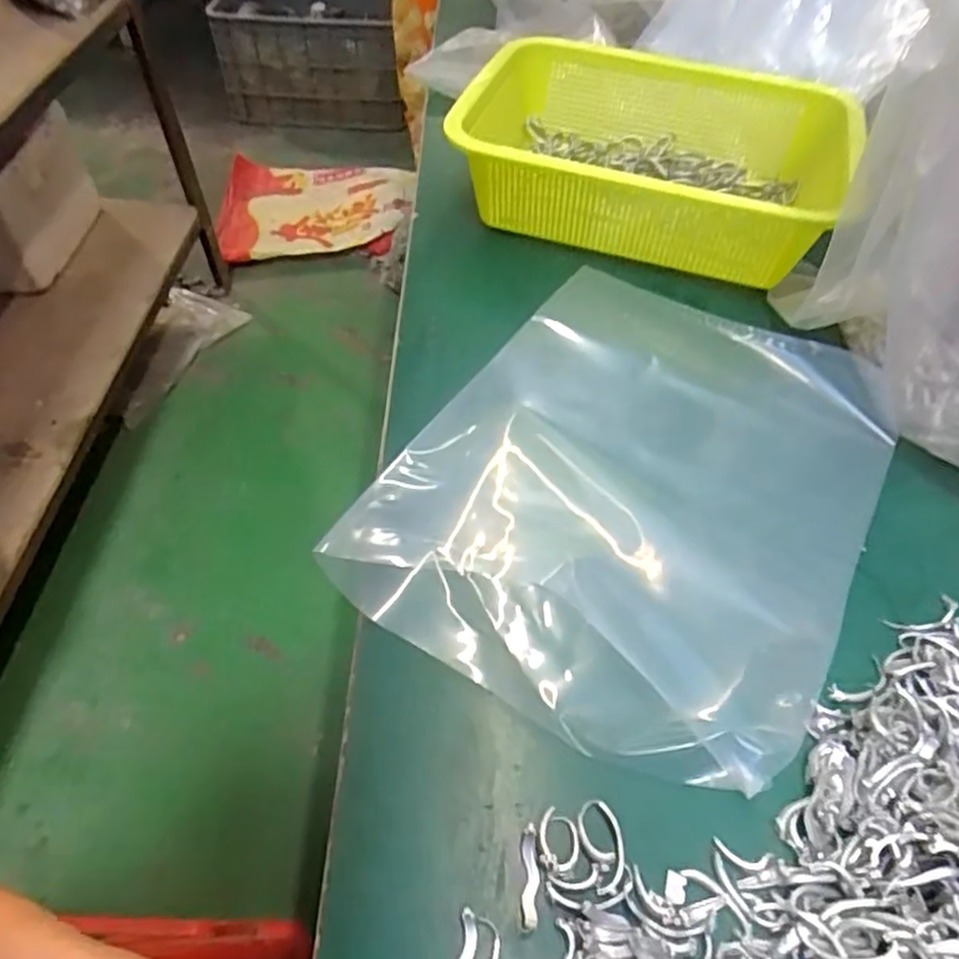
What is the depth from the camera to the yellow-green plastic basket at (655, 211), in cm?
49.2
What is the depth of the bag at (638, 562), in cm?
35.7
